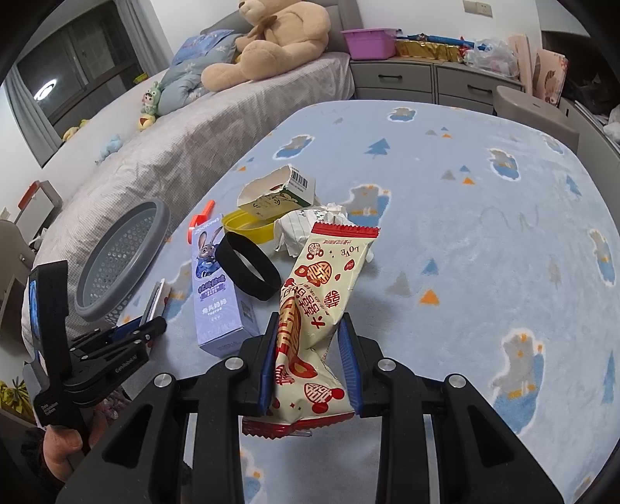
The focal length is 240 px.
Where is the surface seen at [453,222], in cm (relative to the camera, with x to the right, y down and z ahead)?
(14.5, -3.8, 20.9)

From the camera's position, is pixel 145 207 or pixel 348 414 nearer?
pixel 348 414

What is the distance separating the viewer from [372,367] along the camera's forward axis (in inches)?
2.98

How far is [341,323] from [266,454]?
12.3cm

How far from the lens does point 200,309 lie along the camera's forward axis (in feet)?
0.596

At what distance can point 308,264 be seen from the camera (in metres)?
0.139

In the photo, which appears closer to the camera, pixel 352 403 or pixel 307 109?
pixel 352 403

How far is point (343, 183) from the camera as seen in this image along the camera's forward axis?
0.284 m

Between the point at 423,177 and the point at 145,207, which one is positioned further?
the point at 145,207

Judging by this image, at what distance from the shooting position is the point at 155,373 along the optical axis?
187 mm

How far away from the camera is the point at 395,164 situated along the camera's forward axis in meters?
0.285

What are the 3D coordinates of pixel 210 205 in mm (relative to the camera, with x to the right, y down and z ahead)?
(-146, -79, 322)

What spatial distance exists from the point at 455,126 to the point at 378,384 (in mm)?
447

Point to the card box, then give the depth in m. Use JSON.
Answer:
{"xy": [154, 301], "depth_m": 0.223}

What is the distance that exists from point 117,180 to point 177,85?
109.9 centimetres

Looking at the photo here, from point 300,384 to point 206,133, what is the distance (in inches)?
28.17

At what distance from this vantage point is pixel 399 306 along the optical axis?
0.176 metres

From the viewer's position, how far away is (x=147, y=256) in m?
0.278
